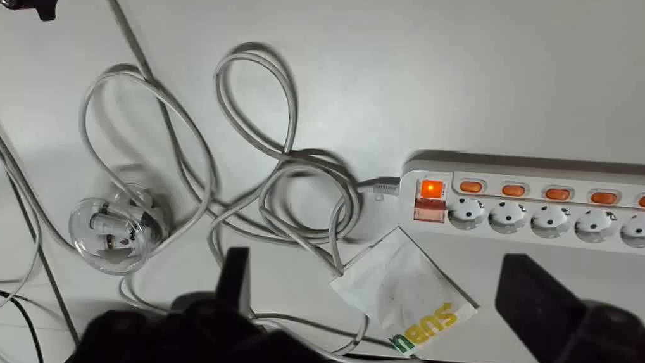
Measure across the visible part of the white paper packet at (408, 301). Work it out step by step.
Physical span ≈ 14.9 cm
Endpoints: (363, 254), (439, 333)
Span in the image = sqrt((439 - 363)^2 + (333 - 254)^2) = 110 px
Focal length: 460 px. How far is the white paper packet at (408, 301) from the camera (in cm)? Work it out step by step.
Depth = focal length * physical span / span in the image = 460 * 14.9 / 110 = 62.3 cm
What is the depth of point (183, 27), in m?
0.544
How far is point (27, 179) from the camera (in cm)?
71.1
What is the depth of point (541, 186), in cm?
48.0
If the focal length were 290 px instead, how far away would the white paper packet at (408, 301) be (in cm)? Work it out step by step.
Depth = focal length * physical span / span in the image = 290 * 14.9 / 110 = 39.3 cm
